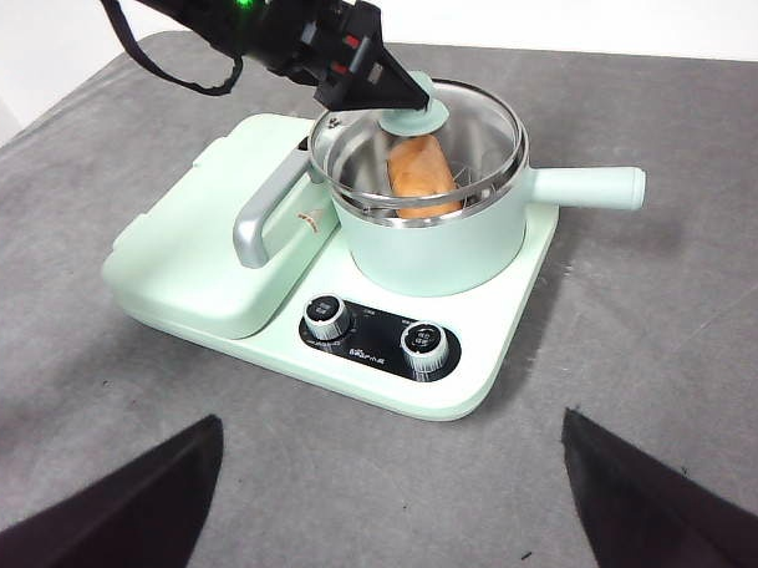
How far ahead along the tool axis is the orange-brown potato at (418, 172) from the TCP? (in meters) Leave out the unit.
0.316
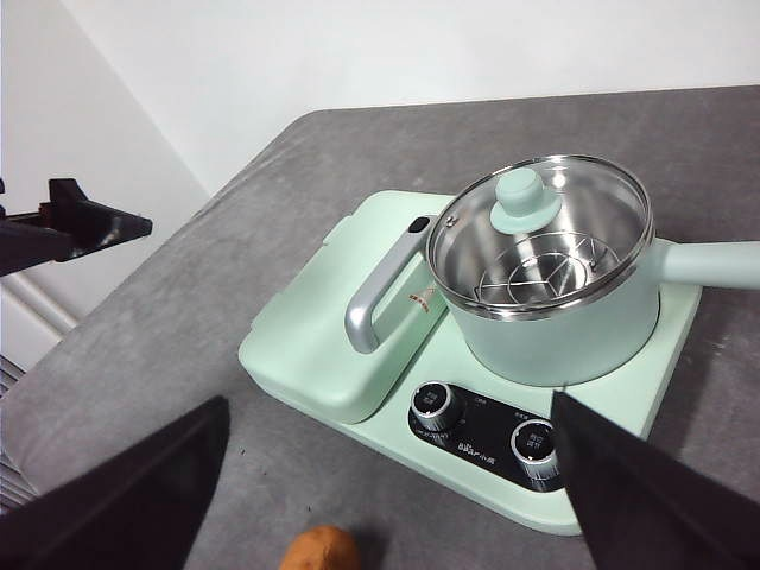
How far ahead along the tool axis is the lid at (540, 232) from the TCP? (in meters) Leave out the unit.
0.280
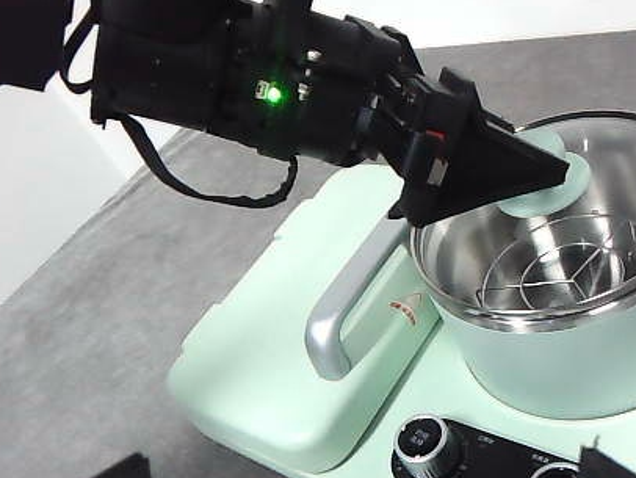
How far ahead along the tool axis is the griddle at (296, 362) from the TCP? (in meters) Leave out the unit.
0.315
